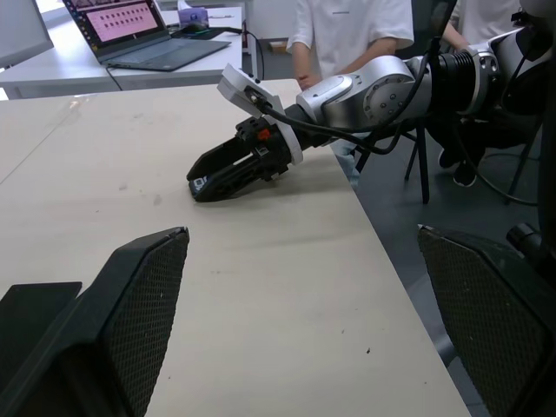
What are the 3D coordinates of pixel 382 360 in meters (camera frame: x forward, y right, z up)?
(0.215, 0.069, -0.095)

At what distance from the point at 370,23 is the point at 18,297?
109.0cm

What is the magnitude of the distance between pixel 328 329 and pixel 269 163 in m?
0.175

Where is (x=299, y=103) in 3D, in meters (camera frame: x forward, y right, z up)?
(0.355, 0.027, 0.109)

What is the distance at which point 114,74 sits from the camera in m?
0.920

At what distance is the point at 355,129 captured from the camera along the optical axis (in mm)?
338

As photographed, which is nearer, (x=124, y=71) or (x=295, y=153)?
(x=295, y=153)

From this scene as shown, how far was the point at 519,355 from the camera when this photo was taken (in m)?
0.063

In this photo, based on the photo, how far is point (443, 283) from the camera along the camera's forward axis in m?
0.090

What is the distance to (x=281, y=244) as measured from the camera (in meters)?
0.304

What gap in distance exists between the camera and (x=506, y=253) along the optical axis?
7.4 centimetres

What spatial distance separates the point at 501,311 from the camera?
0.067 meters

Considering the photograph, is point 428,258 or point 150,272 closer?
point 150,272

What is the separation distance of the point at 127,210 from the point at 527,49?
0.391m

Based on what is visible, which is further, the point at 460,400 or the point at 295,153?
the point at 295,153

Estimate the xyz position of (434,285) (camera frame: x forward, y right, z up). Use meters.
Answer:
(0.096, 0.045, -0.021)

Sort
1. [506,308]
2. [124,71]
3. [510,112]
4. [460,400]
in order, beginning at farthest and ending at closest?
[124,71], [510,112], [460,400], [506,308]

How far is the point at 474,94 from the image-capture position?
0.325 metres

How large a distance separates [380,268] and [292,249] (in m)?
0.075

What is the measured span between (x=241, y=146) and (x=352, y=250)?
0.500 feet

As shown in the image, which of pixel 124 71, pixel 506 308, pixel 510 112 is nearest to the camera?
pixel 506 308

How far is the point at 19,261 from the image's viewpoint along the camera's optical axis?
0.292 meters

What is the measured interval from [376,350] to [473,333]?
159mm
